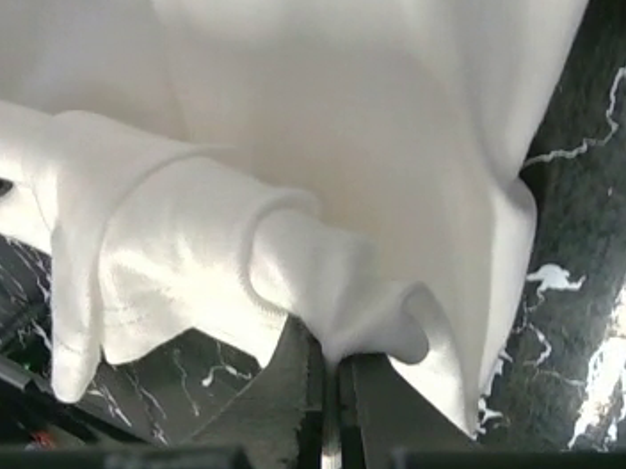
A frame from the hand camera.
Estimate the camera's range to pixel x=96, y=242. [mm]
Answer: Approximately 156 millimeters.
Estimate the camera's range to pixel x=461, y=59. [mm]
Answer: Approximately 158 millimeters.
Estimate the camera's range to pixel x=417, y=112. [mm]
Answer: Approximately 173 millimeters.
Estimate the camera's range to pixel x=287, y=343. [mm]
Answer: Approximately 121 millimeters.
Estimate the camera's range to pixel x=159, y=151. [mm]
Answer: Approximately 157 millimeters.
Estimate the camera's range to pixel x=287, y=52. [mm]
Answer: Approximately 181 millimeters.
What distance separates pixel x=417, y=112 from pixel x=45, y=201 in mm?
Answer: Approximately 93 millimeters.
Is pixel x=45, y=201 more than 100 millimeters from where the picture was taken?
Answer: Yep.
